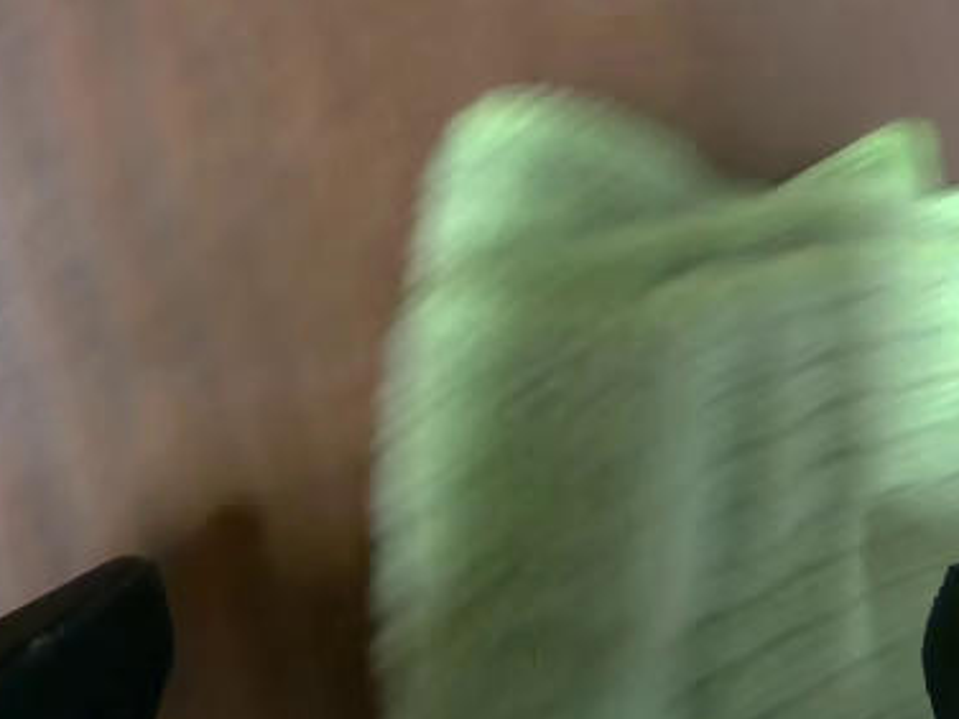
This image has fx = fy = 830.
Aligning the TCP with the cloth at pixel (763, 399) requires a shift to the right.
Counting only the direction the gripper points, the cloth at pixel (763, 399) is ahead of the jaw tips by 0.055 metres.
